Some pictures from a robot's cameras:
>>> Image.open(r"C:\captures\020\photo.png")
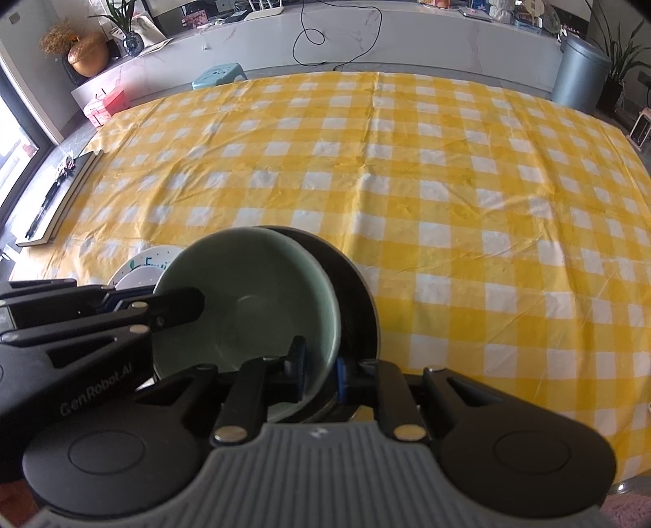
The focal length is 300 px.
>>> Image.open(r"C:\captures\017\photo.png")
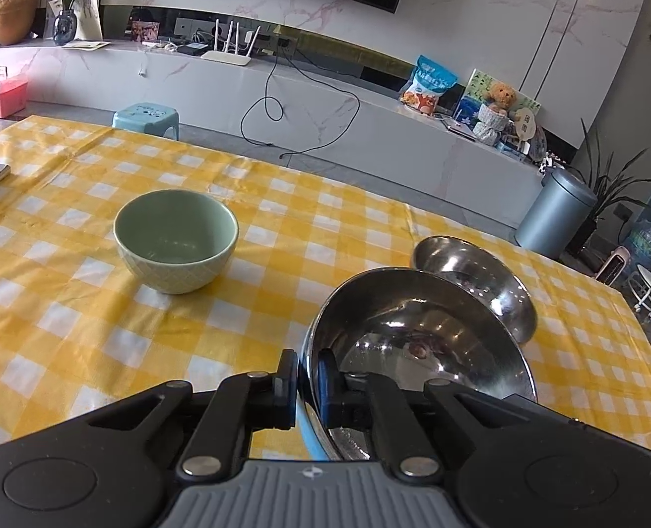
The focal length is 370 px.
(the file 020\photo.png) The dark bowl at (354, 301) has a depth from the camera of 13.6 cm.
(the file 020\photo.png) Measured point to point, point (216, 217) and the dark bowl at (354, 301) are 23.2 cm apart.
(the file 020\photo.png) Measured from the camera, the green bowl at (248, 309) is 15.6 cm away.
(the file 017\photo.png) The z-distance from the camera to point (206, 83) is 130.5 cm.
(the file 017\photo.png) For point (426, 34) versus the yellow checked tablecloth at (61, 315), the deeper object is point (426, 34).
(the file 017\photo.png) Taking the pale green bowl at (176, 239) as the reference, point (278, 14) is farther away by 104.1 cm.
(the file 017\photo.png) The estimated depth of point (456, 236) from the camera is 49.9 cm.
